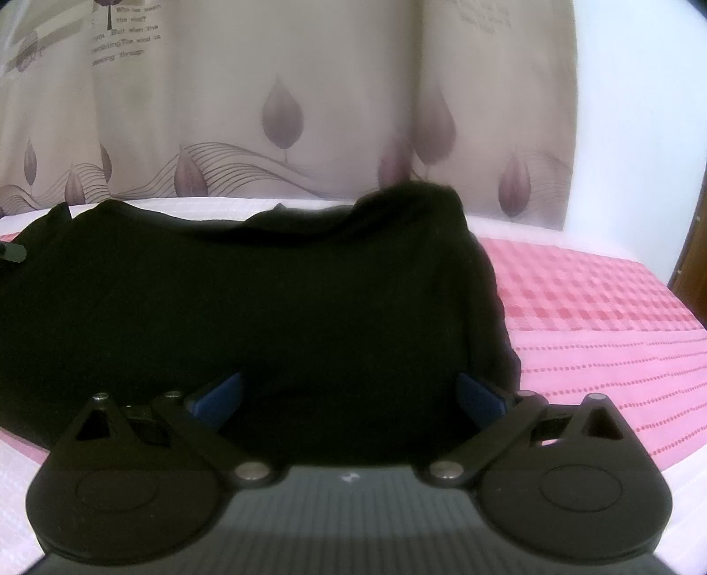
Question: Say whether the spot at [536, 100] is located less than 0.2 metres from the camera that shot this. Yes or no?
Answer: no

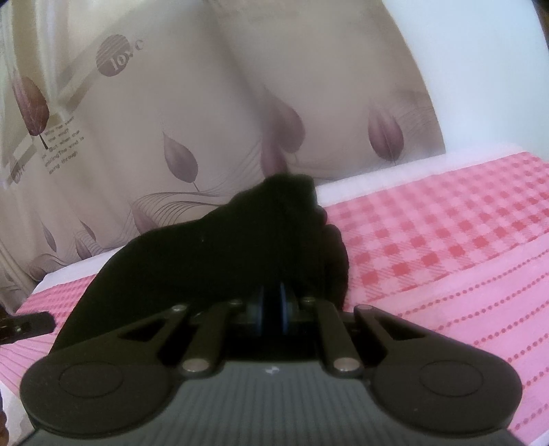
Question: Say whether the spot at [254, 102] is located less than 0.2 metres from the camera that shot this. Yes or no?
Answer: no

